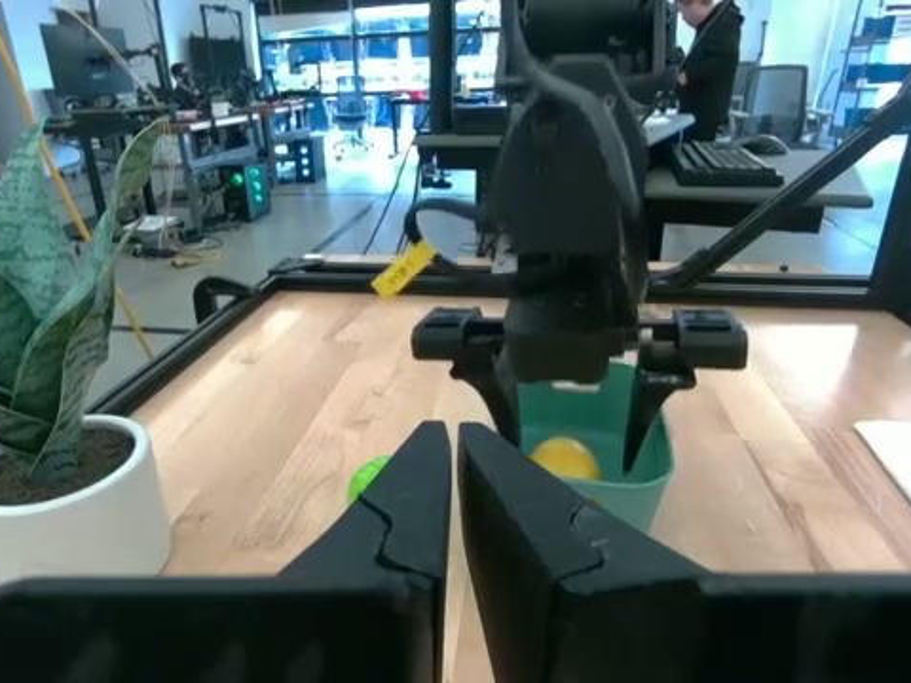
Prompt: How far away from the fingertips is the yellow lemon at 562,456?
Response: Estimated at 11.1 in.

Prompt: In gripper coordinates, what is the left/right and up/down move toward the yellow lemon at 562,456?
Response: It's 3.4 in to the right and 5.3 in down.

